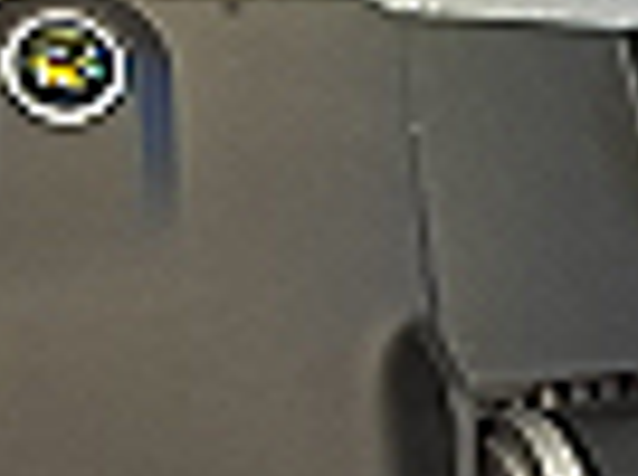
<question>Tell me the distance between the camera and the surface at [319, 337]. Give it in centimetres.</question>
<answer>43.7 cm</answer>
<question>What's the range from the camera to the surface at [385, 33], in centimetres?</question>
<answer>49.3 cm</answer>
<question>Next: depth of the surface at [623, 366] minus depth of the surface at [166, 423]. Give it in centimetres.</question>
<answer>6.7 cm</answer>
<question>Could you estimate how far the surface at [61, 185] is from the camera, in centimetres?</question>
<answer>44.0 cm</answer>
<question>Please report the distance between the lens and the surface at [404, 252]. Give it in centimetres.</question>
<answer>45.4 cm</answer>
